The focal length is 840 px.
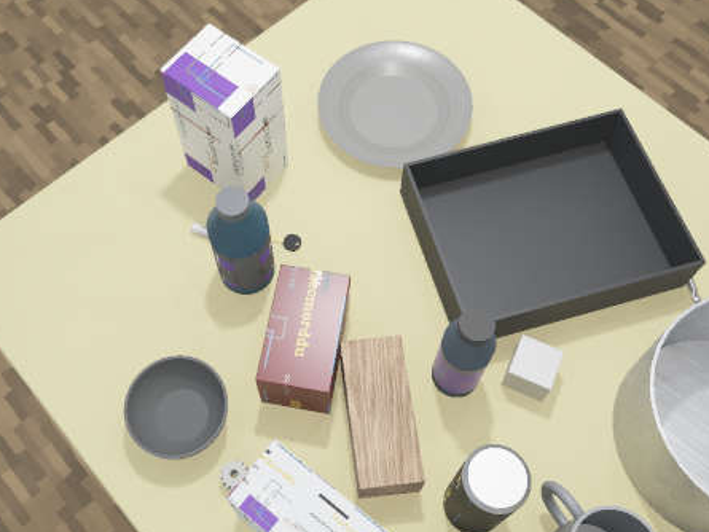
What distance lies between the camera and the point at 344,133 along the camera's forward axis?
93.6 centimetres

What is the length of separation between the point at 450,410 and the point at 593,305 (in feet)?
0.576

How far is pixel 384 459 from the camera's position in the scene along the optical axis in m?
0.751

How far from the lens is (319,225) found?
90.2 cm

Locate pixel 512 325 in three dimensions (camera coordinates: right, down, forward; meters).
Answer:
(0.151, 0.057, 0.830)

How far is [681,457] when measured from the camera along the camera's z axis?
0.807 meters

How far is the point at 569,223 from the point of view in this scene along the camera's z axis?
0.906m

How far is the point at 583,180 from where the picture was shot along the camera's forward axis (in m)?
0.928

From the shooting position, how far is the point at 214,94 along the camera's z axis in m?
0.760

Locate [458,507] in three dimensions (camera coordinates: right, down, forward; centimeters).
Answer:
(8.5, 19.9, 71.5)

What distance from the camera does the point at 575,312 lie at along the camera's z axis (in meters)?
0.854

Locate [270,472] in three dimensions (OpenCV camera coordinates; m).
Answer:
(-0.070, 0.170, 0.699)

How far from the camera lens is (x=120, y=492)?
782mm
